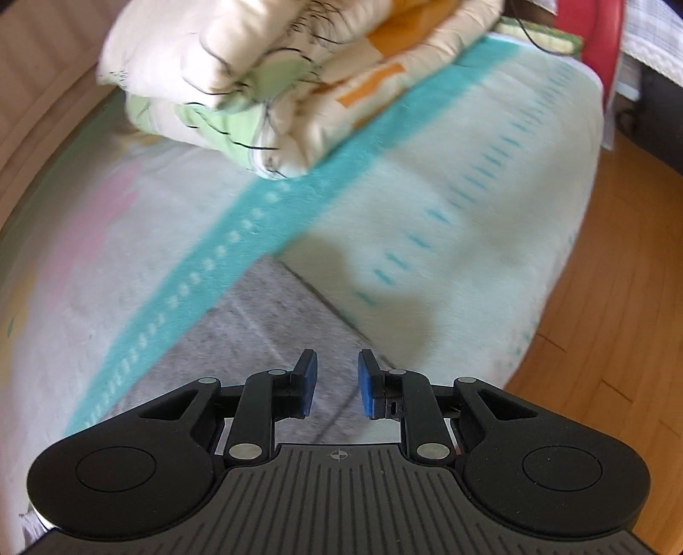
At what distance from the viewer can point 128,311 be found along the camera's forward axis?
30.2 centimetres

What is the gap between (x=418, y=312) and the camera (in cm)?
22.3

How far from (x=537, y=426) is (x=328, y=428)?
160 millimetres

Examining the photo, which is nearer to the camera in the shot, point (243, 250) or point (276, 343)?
point (276, 343)

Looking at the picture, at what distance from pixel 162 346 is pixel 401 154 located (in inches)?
11.43

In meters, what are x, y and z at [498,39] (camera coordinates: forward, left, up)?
(0.350, -0.261, 0.411)

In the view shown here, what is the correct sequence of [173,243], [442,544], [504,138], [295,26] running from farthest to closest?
[173,243] → [504,138] → [295,26] → [442,544]

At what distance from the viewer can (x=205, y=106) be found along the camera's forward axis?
18.3cm

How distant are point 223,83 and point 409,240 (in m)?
0.180

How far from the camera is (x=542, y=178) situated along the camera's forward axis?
244 mm

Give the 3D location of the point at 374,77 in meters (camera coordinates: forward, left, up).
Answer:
(0.288, -0.040, 0.231)

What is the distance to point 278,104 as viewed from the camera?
24.3cm

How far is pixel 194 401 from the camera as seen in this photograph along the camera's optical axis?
0.077 meters

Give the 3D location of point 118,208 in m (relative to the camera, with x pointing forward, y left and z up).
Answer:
(0.404, 0.340, 0.131)

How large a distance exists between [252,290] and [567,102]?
0.435 meters

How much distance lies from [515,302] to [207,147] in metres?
0.370

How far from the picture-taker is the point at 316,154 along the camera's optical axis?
28.7 centimetres

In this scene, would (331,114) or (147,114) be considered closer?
(331,114)

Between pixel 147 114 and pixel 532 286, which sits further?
pixel 147 114

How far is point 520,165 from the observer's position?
0.255m

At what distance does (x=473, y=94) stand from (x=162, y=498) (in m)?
0.423

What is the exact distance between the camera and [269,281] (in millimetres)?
254

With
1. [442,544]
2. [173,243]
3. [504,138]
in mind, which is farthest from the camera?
[173,243]
